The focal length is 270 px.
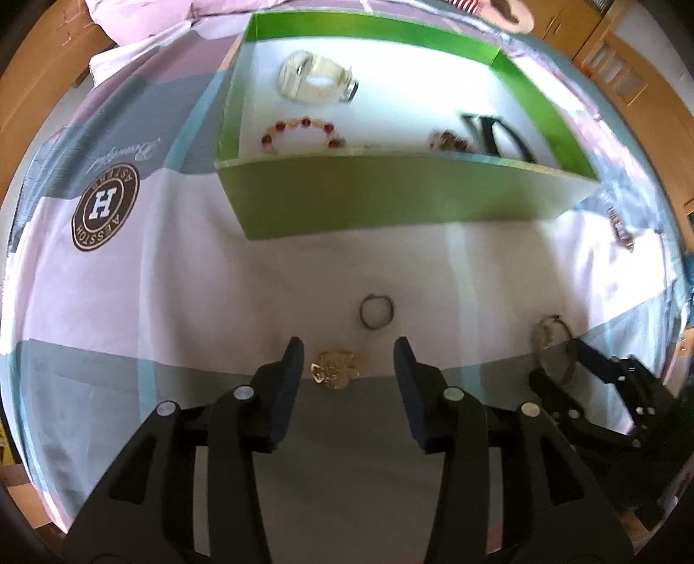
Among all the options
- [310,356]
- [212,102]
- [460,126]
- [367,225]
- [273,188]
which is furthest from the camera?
[460,126]

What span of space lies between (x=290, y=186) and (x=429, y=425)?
105mm

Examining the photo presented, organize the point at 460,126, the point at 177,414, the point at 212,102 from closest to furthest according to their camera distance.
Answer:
the point at 177,414 < the point at 212,102 < the point at 460,126

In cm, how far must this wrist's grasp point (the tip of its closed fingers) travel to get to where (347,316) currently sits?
2.3

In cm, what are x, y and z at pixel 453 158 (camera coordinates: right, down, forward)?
(4.7, -5.2, 10.4)

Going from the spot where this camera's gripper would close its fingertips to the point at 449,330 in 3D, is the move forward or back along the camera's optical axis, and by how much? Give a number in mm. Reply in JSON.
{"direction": "forward", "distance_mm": 25}

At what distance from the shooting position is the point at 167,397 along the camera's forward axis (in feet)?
0.388

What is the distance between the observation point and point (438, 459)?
13.1cm

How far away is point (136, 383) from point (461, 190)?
225 mm

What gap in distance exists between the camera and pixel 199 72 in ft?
0.653

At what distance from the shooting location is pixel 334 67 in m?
0.194

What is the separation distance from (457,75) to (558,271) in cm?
24.7

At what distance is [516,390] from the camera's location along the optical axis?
150 millimetres

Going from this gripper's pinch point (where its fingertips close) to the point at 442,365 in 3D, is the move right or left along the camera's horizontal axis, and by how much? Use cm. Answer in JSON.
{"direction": "right", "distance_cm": 5.9}

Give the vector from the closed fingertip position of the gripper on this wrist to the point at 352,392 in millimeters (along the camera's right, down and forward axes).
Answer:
(4, 29, 7)

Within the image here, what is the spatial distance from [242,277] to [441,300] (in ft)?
0.399

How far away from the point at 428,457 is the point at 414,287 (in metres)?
0.109

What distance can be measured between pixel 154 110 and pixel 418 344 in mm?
314

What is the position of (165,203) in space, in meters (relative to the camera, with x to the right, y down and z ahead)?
(-0.126, -0.050, 0.151)

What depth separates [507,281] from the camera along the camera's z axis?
0.173 metres

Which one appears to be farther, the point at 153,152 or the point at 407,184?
the point at 153,152

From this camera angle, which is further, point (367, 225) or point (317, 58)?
point (317, 58)

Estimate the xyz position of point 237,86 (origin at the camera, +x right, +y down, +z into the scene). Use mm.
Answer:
(-61, -106, 113)

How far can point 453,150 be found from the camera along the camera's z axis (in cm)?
19.7

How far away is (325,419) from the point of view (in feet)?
0.429

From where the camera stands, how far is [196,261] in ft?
0.474

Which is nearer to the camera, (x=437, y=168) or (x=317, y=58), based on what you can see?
(x=437, y=168)
